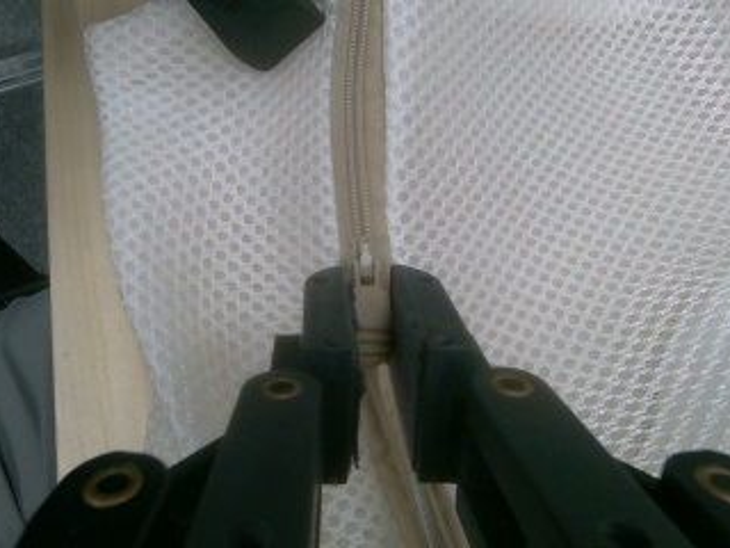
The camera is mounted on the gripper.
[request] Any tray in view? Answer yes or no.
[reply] no
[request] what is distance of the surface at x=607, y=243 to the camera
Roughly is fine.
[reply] Depth: 0.14 m.
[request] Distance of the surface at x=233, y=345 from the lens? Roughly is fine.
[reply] About 0.13 m from the camera.
